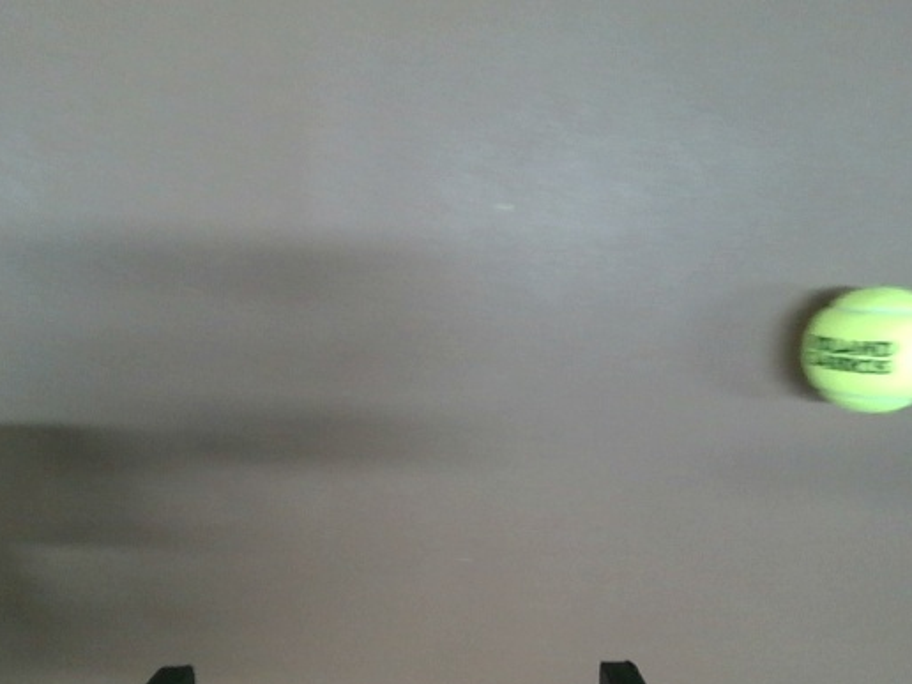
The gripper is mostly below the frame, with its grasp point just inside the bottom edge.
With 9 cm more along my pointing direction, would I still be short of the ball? yes
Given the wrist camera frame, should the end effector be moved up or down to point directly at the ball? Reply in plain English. Up, in the camera frame.
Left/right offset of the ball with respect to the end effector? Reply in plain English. For the ball: 23.7 cm to the right.
